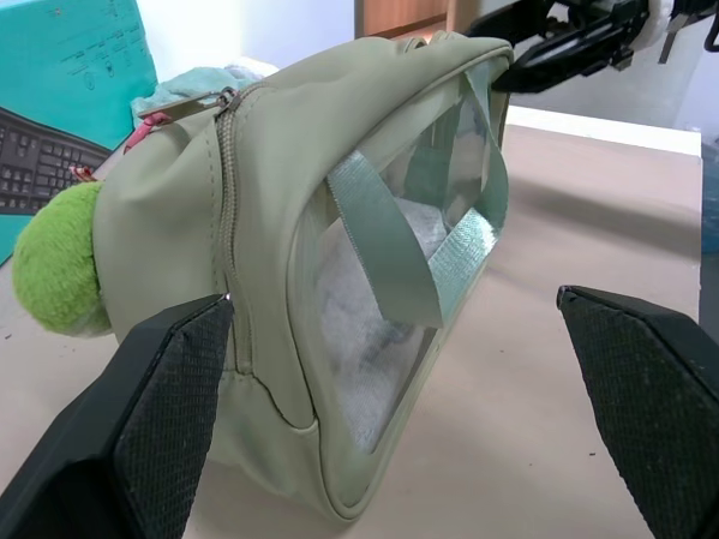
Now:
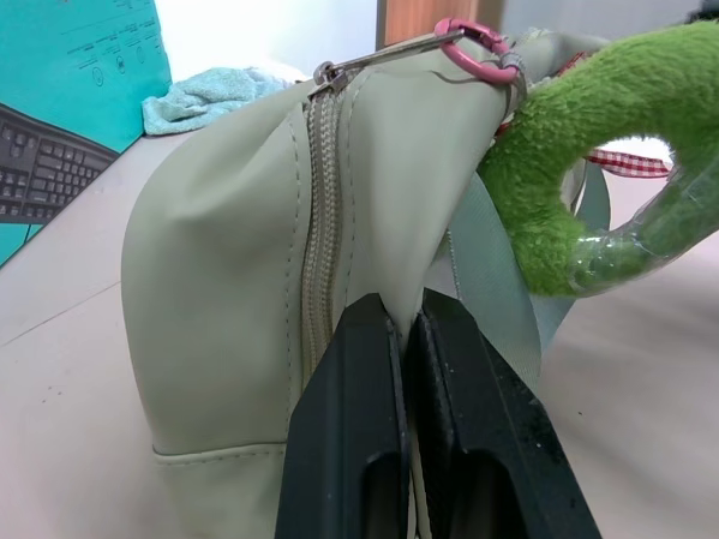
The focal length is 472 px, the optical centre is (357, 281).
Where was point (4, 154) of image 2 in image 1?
[11, 154]
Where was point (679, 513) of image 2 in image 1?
[572, 419]
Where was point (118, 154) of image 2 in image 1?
[110, 151]
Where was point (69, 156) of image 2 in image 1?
[67, 155]
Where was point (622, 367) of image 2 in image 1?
[544, 315]
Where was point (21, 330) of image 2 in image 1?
hidden
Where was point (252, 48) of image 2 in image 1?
[234, 47]
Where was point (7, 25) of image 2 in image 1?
[8, 39]
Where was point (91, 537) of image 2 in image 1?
hidden
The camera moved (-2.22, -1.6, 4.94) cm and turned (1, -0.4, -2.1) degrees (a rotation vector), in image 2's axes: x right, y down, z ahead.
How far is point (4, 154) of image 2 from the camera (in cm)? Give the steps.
Match in image 1: (11, 154)
Lens distortion: too large to triangulate
Depth: about 33.1 cm
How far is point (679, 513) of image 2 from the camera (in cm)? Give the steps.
Match in image 1: (572, 419)
Lens distortion: small
With the camera's turn undone = (572, 419) rotated by (-1, 0.4, 2.1) degrees = (572, 436)
Parallax in x = 572 - 679 = -107 px
Pixels from centre = 572 - 357 = 215 px
Depth = (focal length * move right - pixels from centre * move ahead) / parallax = (472 * (-2.22) - 215 * 4.94) / (-107) = (-1047.84 - 1062.1) / (-107) = -2109.94 / (-107) = 19.7 cm
